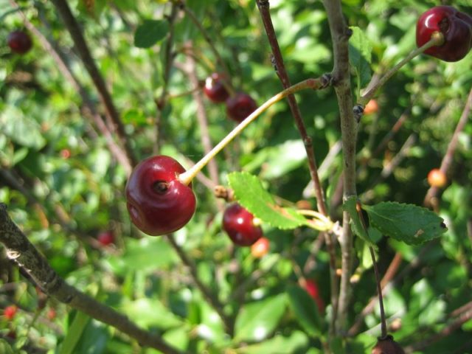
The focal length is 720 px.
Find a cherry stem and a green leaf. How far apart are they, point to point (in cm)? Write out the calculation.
Cherry stem: pixel (249, 119), depth ~ 15.3 cm
Green leaf: pixel (405, 222), depth ~ 16.4 cm
Offset in the image plane ~ 4.2 cm
Depth offset = 16.4 - 15.3 = 1.1 cm
Distance = sqrt(offset in the image plane**2 + depth offset**2) = sqrt(4.2**2 + 1.1**2) = 4.3 cm
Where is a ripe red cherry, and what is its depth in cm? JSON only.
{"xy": [159, 196], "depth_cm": 16.1}
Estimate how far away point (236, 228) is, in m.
0.219
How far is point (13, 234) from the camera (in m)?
0.154
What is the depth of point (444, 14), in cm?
18.6
